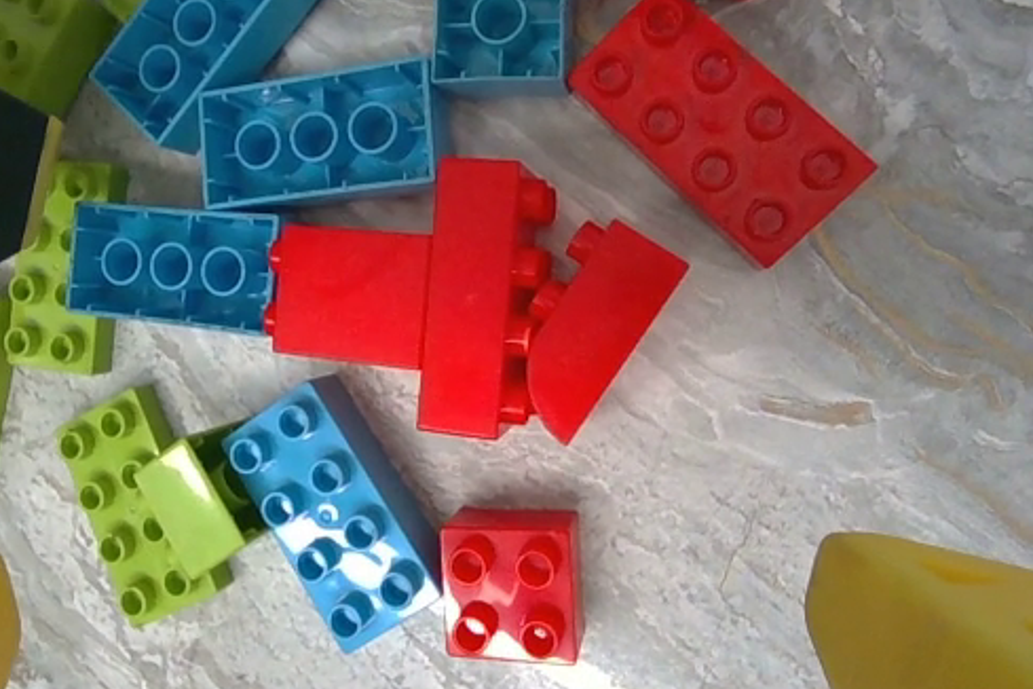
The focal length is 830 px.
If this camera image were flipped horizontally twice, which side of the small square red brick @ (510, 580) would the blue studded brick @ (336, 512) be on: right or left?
left
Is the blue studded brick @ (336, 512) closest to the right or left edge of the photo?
left
